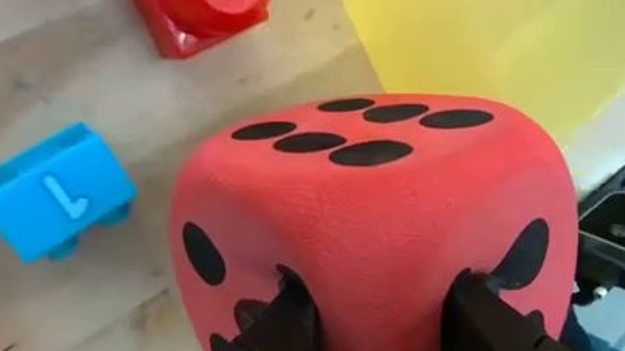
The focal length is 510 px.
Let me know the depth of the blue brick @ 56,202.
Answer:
Close to 12.5 cm.
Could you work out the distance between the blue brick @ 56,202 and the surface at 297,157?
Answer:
Just about 6.5 cm.
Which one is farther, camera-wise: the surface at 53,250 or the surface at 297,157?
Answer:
The surface at 53,250 is farther.
